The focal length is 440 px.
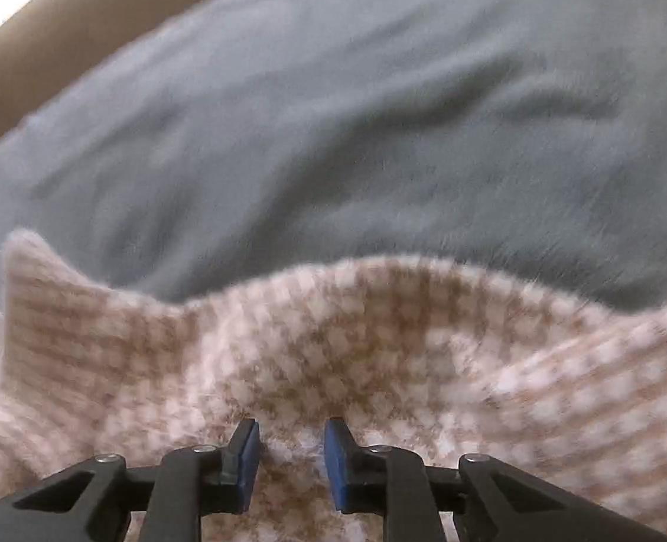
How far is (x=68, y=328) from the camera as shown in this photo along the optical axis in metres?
0.15

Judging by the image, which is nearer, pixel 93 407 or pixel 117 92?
pixel 93 407

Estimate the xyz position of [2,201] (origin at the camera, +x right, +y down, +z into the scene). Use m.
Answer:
(-0.337, -0.084, 0.359)

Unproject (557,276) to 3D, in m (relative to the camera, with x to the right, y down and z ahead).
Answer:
(0.086, 0.000, 0.154)

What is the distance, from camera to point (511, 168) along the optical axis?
188 millimetres

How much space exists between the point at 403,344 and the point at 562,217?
92 millimetres

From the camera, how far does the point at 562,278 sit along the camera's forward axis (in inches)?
6.02

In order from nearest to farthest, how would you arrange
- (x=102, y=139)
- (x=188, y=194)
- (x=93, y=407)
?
(x=93, y=407)
(x=188, y=194)
(x=102, y=139)

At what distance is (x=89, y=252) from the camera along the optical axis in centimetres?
24.9

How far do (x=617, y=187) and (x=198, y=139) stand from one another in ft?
0.80

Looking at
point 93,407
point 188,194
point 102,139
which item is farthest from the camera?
point 102,139

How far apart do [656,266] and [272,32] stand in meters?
0.32

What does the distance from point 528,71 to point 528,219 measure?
0.367 ft

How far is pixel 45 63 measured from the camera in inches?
36.27

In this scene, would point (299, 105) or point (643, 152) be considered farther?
point (299, 105)

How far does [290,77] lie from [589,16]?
0.737 feet

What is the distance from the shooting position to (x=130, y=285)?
22.0 cm

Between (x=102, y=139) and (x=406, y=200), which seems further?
(x=102, y=139)

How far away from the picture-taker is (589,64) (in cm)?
21.4

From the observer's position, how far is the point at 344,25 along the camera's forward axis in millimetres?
301

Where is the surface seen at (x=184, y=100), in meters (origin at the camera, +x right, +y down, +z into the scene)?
(-0.111, -0.135, 0.311)

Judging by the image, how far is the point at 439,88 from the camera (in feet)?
0.75

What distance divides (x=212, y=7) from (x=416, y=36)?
28.3 cm
